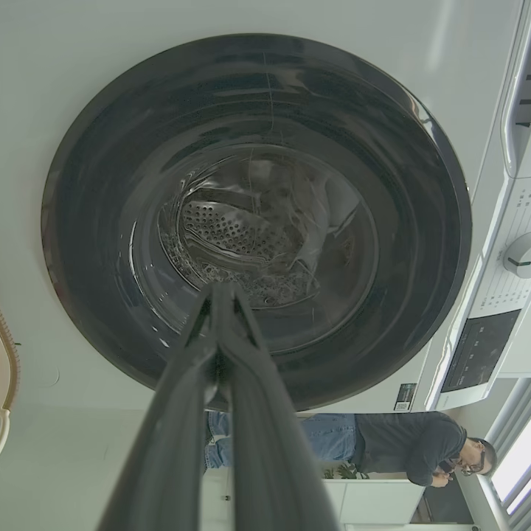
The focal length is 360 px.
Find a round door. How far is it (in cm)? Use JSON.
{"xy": [111, 184], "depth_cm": 38.8}
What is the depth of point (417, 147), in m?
0.332
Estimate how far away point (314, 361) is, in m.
0.505
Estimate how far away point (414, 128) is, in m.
0.327
